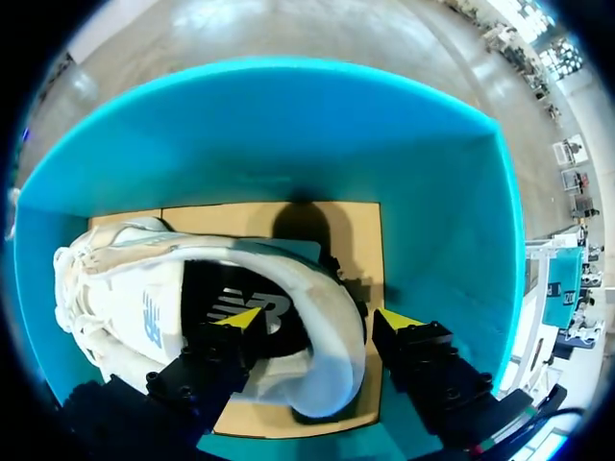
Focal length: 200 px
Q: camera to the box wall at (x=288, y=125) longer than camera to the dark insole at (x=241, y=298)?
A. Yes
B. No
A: B
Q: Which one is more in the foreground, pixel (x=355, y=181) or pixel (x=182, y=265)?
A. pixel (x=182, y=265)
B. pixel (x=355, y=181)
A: A
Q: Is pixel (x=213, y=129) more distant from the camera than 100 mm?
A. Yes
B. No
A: B
